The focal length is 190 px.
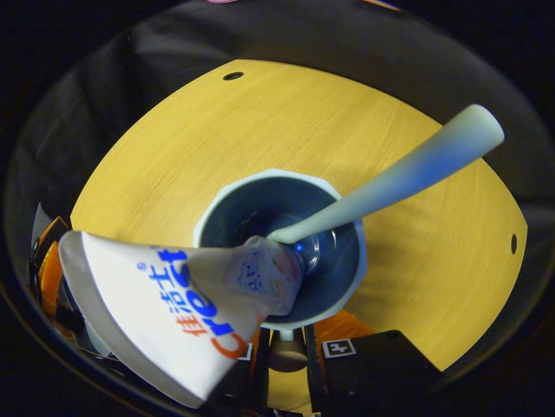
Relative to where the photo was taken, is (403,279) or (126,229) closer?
(403,279)

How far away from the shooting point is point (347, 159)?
0.246 metres

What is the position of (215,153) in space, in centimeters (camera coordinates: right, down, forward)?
(-9.7, -9.8, 26.8)

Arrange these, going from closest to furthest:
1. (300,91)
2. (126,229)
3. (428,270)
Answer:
(428,270), (126,229), (300,91)

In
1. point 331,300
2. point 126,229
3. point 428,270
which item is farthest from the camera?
point 126,229

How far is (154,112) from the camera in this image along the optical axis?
0.339 meters

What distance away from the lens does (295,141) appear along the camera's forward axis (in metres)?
0.264

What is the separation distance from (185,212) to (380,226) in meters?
0.266

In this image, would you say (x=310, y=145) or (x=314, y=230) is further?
(x=310, y=145)

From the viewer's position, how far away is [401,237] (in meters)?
0.202

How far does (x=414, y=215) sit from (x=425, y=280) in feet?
0.353

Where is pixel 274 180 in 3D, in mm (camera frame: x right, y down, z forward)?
(-1, -14, 85)

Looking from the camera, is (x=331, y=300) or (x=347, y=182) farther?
(x=347, y=182)

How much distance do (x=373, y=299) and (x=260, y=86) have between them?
0.492 meters

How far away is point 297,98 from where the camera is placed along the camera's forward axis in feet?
0.993

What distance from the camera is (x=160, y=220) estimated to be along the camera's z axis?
239mm

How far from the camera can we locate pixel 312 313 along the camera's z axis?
0.229 ft

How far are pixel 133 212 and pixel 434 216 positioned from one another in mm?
486

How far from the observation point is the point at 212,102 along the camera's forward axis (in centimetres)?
32.1

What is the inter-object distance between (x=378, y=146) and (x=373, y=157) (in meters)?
0.030

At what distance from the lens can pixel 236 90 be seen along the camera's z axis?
13.10 inches

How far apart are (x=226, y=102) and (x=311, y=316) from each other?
0.408 meters

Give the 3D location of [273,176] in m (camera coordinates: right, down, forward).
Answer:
(-0.002, -0.016, 0.082)
